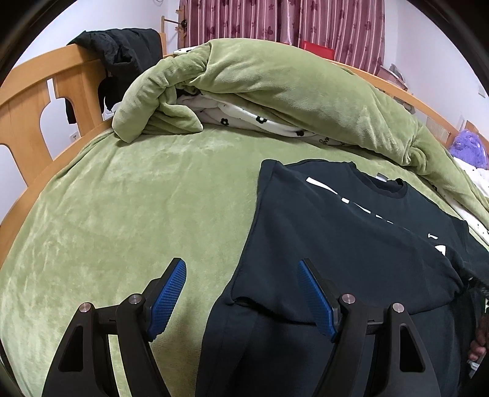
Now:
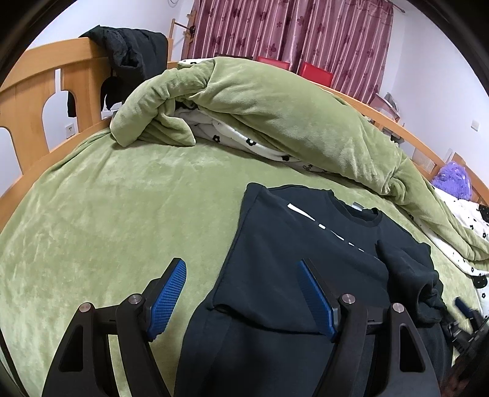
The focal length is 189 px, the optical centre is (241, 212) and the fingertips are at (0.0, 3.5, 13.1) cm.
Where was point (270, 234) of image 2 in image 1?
[292, 212]
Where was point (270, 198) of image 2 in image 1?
[287, 173]
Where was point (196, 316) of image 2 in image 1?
[215, 313]
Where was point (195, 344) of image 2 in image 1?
[216, 344]
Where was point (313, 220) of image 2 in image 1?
[336, 193]
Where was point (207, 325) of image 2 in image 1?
[229, 323]
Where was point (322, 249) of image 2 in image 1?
[347, 224]
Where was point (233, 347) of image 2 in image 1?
[260, 345]
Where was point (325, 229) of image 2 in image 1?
[349, 202]
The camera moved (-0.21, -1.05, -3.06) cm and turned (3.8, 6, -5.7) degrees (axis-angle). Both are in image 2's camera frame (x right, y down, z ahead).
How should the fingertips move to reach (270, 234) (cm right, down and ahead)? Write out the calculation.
In image 1: (292, 212)
Lens distortion: small
With the camera's turn undone = (292, 212) rotated by (-3.8, -6, 5.7) degrees = (271, 228)
Disparity in y = 228 - 234 = -6 px, too small to triangulate
Depth by eye ≈ 28.4 cm
Right of the camera = (x - centre x) * depth / focal length = (270 - 241) * 28.4 / 189 = 4.4 cm
Down from the camera = (y - centre y) * depth / focal length = (234 - 212) * 28.4 / 189 = 3.3 cm
Offset = (right, down, depth) - fingertips = (4.4, 3.3, 28.4) - (0.0, 3.5, 13.1) = (4.4, -0.2, 15.3) cm
Between the fingers? no
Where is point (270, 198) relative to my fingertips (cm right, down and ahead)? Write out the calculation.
In image 1: (287, 173)
Lens distortion: small
With the camera's turn undone = (287, 173) rotated by (-3.8, -6, 5.7) degrees = (269, 190)
Disparity in y = 190 - 198 = -8 px, too small to triangulate
Depth by eye ≈ 32.8 cm
Right of the camera = (x - centre x) * depth / focal length = (270 - 241) * 32.8 / 189 = 5.0 cm
Down from the camera = (y - centre y) * depth / focal length = (198 - 212) * 32.8 / 189 = -2.4 cm
Offset = (right, down, depth) - fingertips = (5.0, -2.4, 32.8) - (0.0, 3.5, 13.1) = (5.0, -5.9, 19.7) cm
Between the fingers? no
